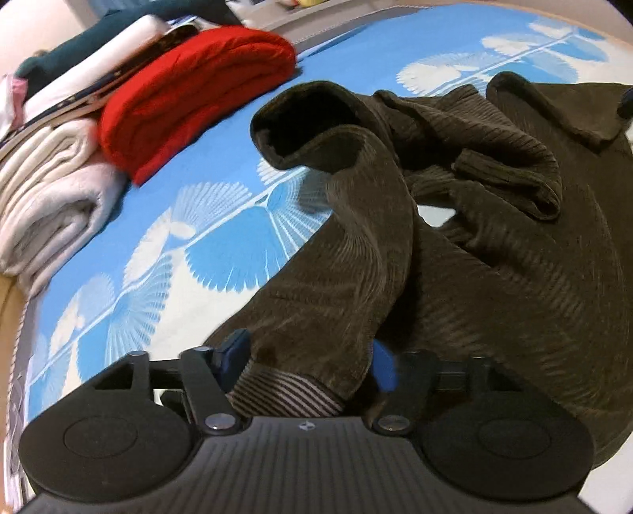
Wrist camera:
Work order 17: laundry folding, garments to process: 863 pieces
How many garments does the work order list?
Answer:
863 pieces
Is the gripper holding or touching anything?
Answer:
It appears to be touching or gripping the dark brown corduroy garment.
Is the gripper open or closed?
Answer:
Open
Where along the depth axis is point (350, 145), counting from the camera? No need to be exact. Use a full sentence.
Answer:
The z-distance from the camera to point (350, 145) is 0.25 m.
In this picture, how far from the camera is the spot at pixel (455, 245)? No need to be exact. Use a full sentence.
Answer:
The camera sees the spot at pixel (455, 245) at a depth of 0.20 m.
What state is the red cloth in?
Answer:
Neatly folded
How far away from the viewer does point (510, 285) sit? No need to be exact. Use a full sentence.
Answer:
In camera coordinates, point (510, 285) has a depth of 0.17 m.
